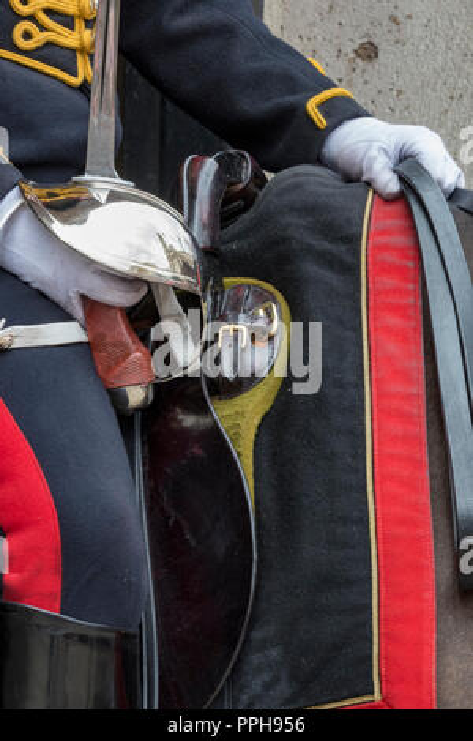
[request] How far away from the viewer does the white leather glove located at (388, 152) sit? In m, please. Digits only.
[reply] 1.42
[request] How far away from the viewer does the spot at (2, 130) sit? In m, please. Digits only.
[reply] 1.28
[request] How far away from the viewer does the spot at (171, 305) sit? In m, please. Digits only.
[reply] 1.26
[request] How far away from the viewer does the spot at (109, 5) sit? In m, please. Digits only.
[reply] 1.26
[request] How far away from the viewer does the spot at (73, 555) sit? In m, please. Digits only.
[reply] 1.15
[request] how far the white leather glove located at (388, 152) from the spot at (2, 130)
In m, please. Digits only.
[reply] 0.39
